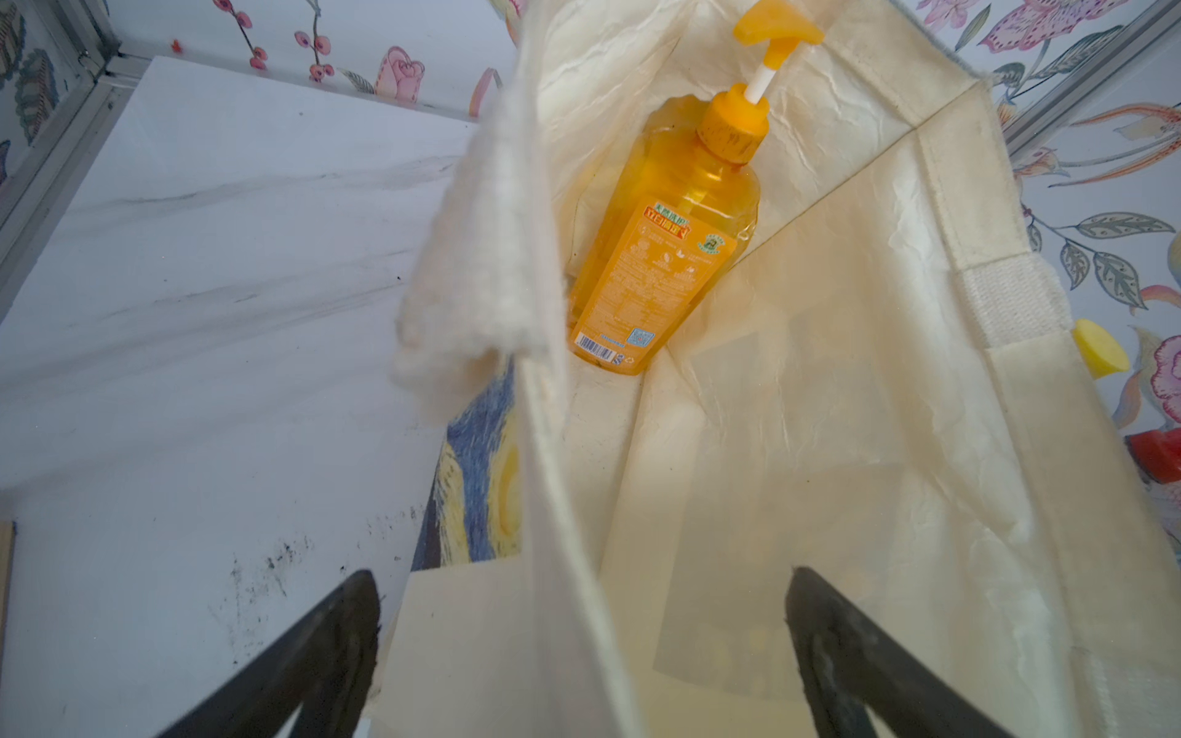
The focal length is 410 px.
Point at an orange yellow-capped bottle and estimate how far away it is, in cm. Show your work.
Location: (683, 208)
Opposite edges: (629, 157), (757, 211)
Span in the image = √((757 − 629)² + (211 − 157)²) = 139 px
Actual span ≈ 8.1 cm
Depth = focal length × actual span / span in the image = 410 × 8.1 / 139 = 23.9 cm
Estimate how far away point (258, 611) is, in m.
0.238
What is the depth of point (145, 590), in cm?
22.8
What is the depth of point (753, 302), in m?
0.296
